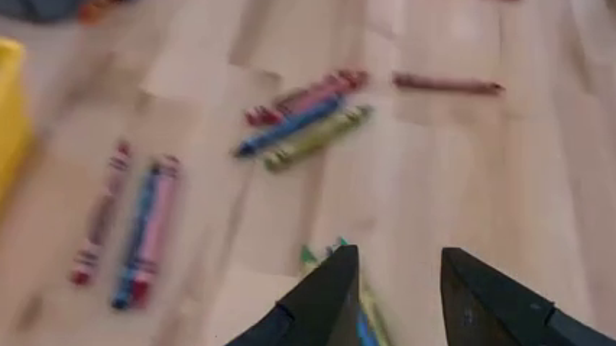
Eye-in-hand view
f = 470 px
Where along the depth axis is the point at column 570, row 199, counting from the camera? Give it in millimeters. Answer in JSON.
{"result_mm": 316}
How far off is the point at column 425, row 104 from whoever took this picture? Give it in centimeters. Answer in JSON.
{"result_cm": 35.4}
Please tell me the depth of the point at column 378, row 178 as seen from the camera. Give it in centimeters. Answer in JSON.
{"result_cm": 30.9}
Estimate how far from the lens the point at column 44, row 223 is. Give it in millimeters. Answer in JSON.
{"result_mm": 269}
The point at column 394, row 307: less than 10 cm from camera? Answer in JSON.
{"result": false}
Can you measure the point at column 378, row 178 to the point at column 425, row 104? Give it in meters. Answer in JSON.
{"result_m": 0.084}
